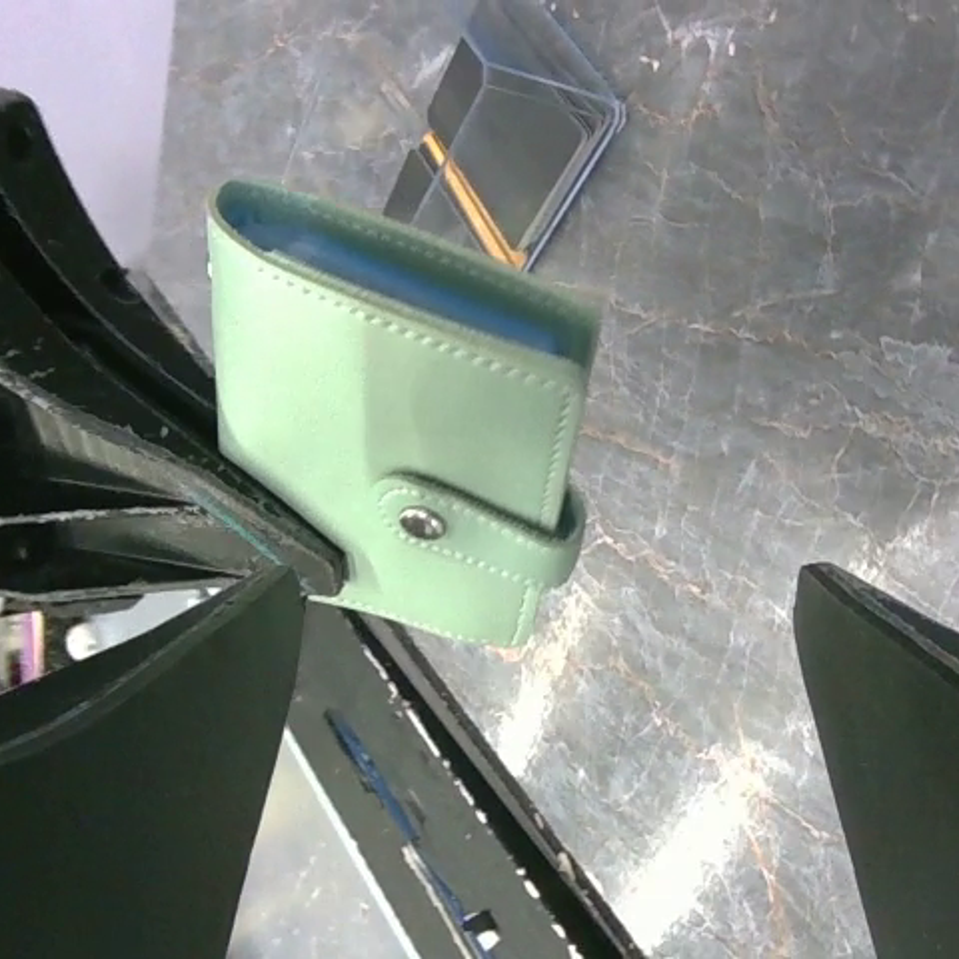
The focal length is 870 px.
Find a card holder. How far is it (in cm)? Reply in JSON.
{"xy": [402, 358], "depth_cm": 15.1}
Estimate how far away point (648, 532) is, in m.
0.312
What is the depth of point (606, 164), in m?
0.311
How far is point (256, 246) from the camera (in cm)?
15.4
